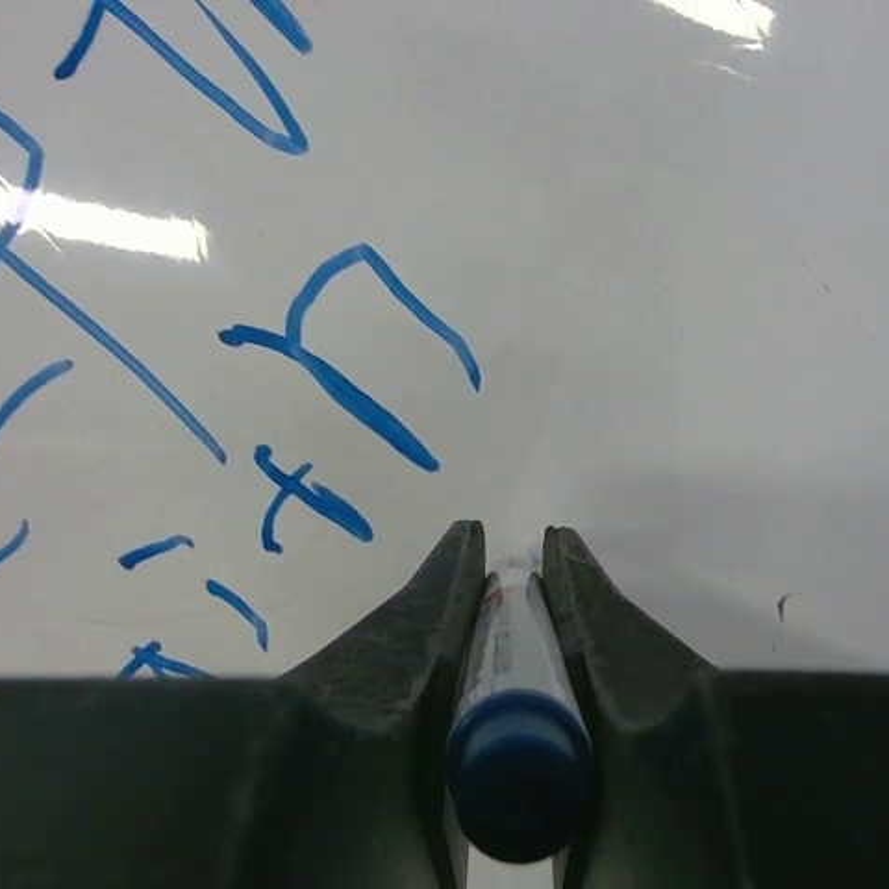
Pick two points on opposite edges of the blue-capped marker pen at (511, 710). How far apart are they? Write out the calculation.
True size: about 1.1 cm
Endpoints: (456, 710), (578, 710)
Size in pixels = 578 - 456 = 122 px
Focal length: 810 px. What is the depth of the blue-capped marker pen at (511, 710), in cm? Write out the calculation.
Depth = focal length * true size / size in pixels = 810 * 1.1 / 122 = 7.3 cm
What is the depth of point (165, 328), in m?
0.18
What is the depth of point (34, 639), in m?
0.20
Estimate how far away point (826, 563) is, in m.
0.18
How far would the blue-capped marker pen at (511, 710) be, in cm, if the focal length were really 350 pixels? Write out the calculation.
Depth = focal length * true size / size in pixels = 350 * 1.1 / 122 = 3.2 cm
